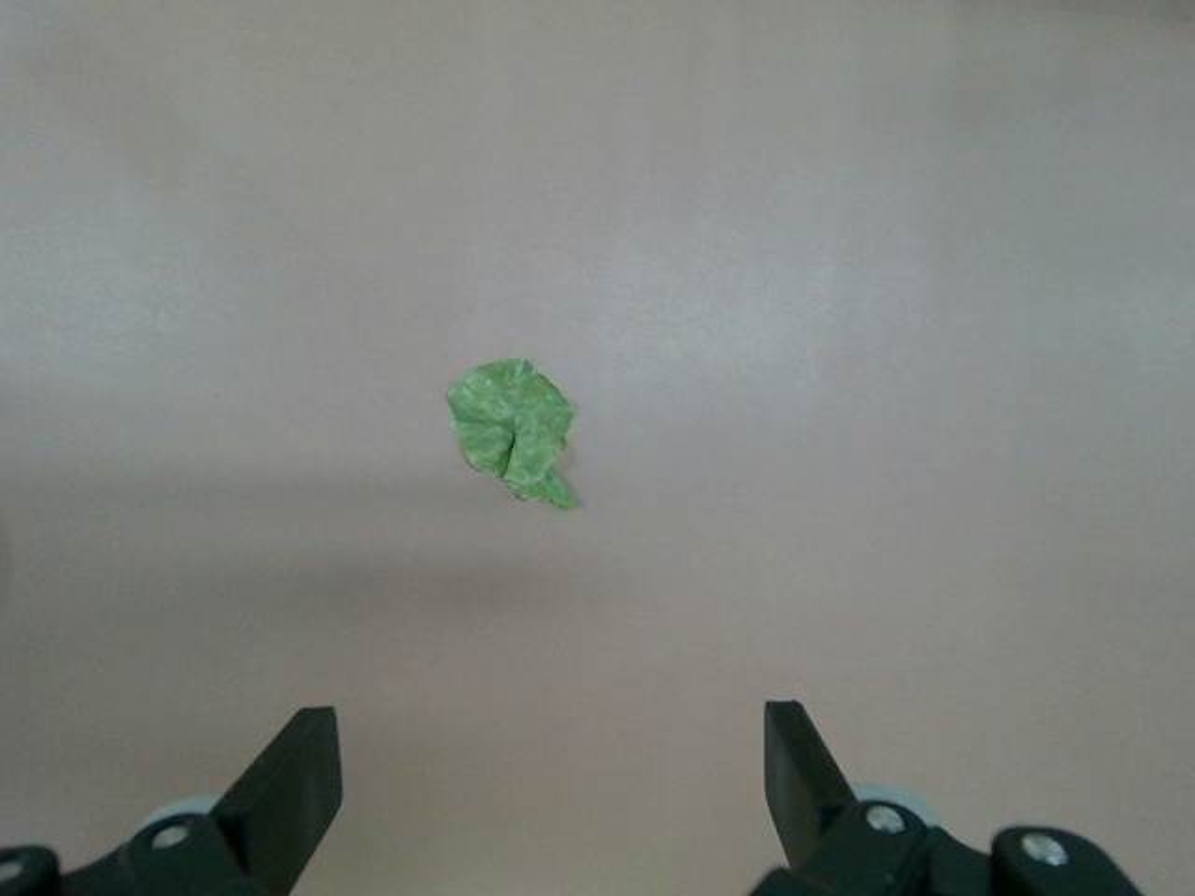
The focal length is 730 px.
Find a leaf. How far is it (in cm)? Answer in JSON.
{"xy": [512, 419], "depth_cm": 63.8}
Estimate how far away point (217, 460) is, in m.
0.64
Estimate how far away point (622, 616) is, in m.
0.66
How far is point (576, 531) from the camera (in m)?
0.65
